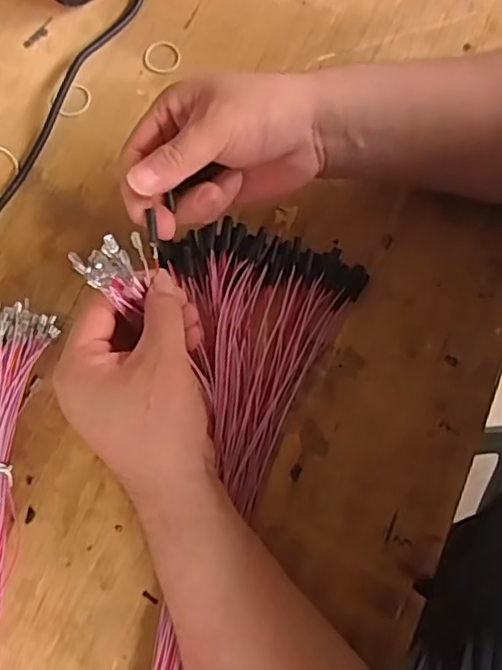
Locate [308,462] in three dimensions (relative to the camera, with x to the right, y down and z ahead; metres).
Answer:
(0.037, 0.084, 0.409)

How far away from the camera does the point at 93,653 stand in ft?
1.217

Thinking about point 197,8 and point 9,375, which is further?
point 197,8

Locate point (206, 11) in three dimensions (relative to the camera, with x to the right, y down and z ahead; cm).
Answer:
(-3.7, -26.5, 49.7)

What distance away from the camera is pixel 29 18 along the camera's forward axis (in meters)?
0.487

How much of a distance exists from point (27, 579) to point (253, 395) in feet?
0.605

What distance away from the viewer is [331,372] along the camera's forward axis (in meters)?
0.425

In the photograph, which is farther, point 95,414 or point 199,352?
point 199,352

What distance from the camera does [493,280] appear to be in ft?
1.468

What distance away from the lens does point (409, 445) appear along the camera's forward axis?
0.417 metres

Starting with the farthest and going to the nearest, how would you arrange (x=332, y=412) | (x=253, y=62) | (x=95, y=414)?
(x=253, y=62), (x=332, y=412), (x=95, y=414)

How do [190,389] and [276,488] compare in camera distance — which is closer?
[190,389]

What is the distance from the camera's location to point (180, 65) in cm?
48.1

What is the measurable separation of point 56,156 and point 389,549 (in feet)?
1.192

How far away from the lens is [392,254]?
1.473ft

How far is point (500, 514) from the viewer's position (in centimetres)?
56.5

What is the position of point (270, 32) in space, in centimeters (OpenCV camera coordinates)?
(1.5, -24.5, 49.6)

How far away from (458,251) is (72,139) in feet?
0.984

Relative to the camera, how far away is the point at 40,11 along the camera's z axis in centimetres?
49.0

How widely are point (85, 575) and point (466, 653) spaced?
285 mm

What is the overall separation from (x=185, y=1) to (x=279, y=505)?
403 mm

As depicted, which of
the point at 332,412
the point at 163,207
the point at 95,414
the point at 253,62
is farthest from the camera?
the point at 253,62
